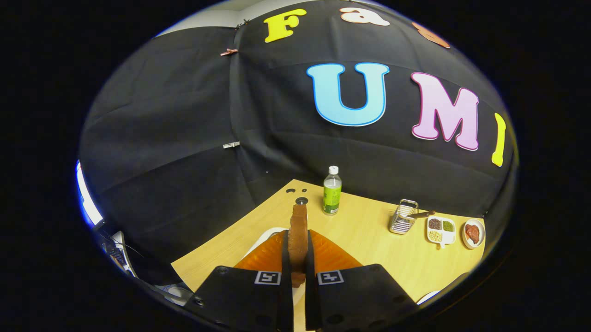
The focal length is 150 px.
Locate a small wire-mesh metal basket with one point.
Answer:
(403, 216)

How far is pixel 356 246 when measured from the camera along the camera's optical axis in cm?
40.1

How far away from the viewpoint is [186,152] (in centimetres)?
57.4

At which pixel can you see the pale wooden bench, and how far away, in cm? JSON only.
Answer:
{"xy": [369, 249], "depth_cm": 37.9}

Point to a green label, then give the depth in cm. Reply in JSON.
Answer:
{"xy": [332, 190], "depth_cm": 50.2}

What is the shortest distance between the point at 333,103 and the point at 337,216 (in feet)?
1.712

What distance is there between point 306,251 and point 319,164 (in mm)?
651

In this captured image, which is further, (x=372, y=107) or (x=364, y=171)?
(x=364, y=171)

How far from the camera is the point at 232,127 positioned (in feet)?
2.489

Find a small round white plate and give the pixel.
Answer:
(474, 234)

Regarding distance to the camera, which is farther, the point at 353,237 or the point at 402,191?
the point at 402,191

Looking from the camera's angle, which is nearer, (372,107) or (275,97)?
(372,107)

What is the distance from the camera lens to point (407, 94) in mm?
385

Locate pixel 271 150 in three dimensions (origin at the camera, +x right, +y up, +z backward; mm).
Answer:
(-158, 145, -839)

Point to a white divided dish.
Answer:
(441, 231)

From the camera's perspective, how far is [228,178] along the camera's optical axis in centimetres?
79.2

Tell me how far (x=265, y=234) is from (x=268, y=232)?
1.1cm

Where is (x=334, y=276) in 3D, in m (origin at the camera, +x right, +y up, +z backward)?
(0.020, -0.066, -0.063)

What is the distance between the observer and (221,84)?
619 millimetres

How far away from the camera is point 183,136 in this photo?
1.775ft

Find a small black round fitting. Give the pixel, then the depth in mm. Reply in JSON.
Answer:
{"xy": [301, 200], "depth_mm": 658}

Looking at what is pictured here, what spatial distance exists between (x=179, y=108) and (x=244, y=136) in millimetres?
420

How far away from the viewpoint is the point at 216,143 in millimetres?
701
